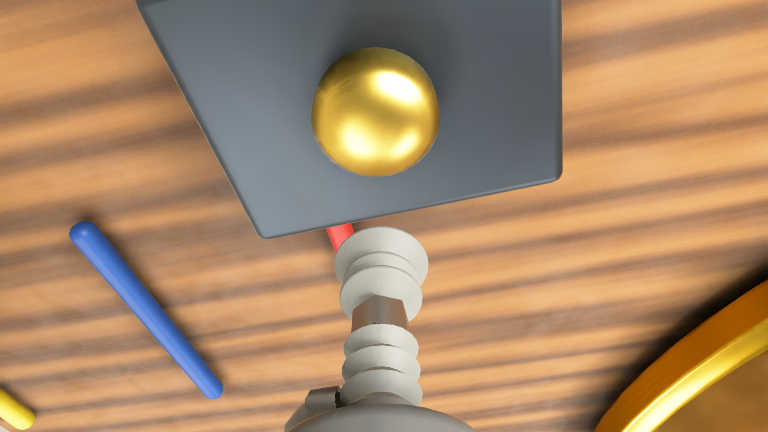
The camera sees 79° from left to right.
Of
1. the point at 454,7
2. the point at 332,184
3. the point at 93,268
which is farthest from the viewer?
the point at 93,268

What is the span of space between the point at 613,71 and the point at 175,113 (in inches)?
9.46

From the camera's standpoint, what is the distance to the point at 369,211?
0.728 feet

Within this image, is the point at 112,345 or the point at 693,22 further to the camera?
the point at 112,345

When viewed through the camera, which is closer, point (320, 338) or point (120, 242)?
point (120, 242)

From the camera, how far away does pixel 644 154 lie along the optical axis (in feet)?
0.932

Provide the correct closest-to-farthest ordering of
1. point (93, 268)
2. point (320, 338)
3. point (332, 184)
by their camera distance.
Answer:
point (332, 184) < point (93, 268) < point (320, 338)

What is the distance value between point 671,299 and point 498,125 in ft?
0.868

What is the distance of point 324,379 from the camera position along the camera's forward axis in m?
0.421

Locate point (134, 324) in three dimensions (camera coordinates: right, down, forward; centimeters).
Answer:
(-19.7, 8.5, 37.0)

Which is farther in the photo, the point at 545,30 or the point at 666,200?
the point at 666,200

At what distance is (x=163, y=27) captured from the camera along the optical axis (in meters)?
0.169

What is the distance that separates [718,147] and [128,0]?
33.4 centimetres

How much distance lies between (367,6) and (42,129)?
0.214 metres

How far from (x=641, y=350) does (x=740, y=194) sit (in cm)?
16.4

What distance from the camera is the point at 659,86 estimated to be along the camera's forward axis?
25.8 centimetres

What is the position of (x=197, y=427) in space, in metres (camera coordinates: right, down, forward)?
(-0.185, 0.210, 0.467)

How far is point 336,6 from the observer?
0.166 m

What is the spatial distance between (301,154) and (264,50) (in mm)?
45

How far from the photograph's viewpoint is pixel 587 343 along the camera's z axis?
397mm

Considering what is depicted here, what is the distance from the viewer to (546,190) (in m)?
0.299

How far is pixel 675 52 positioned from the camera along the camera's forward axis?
24.6 centimetres

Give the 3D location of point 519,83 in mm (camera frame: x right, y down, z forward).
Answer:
(53, -52, 185)
